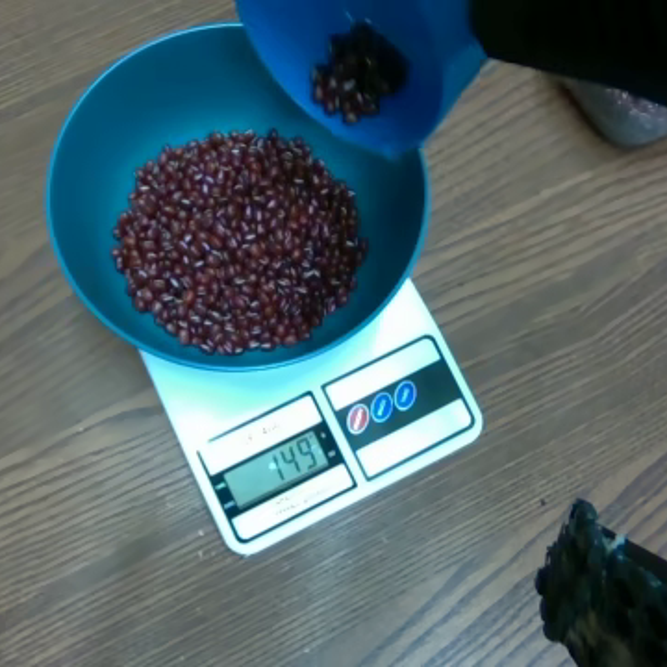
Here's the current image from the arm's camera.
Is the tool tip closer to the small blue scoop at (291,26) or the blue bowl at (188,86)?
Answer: The small blue scoop
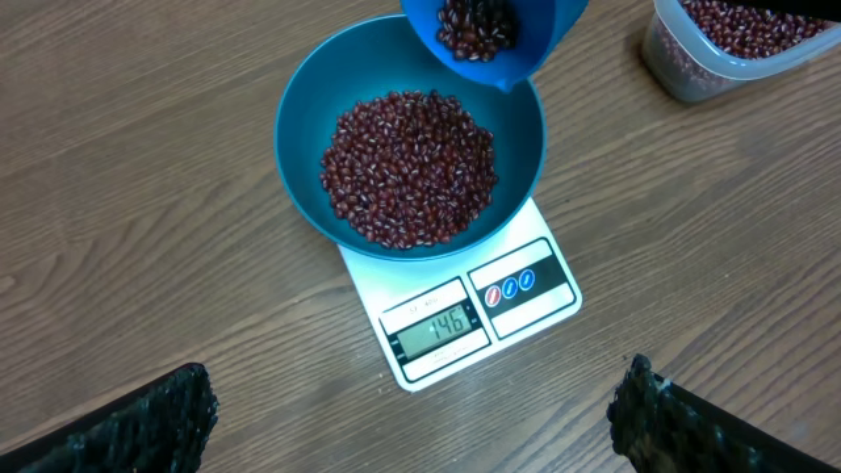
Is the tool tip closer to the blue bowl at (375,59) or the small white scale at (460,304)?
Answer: The small white scale
